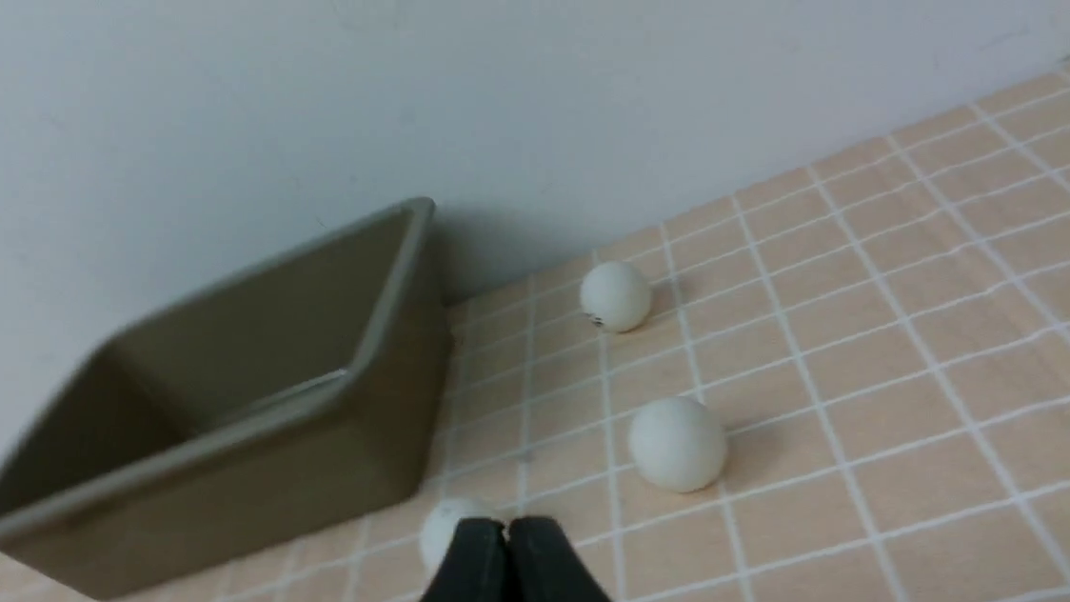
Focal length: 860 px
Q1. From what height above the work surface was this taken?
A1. 251 millimetres

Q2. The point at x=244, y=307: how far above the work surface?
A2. 74 millimetres

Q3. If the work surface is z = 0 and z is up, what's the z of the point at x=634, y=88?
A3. 89 millimetres

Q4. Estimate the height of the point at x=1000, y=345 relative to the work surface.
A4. 0 millimetres

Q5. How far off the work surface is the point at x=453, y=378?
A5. 0 millimetres

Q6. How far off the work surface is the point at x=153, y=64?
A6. 241 millimetres

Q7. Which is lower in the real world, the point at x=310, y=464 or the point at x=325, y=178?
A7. the point at x=310, y=464

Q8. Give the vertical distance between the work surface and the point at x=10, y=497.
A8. 80 millimetres

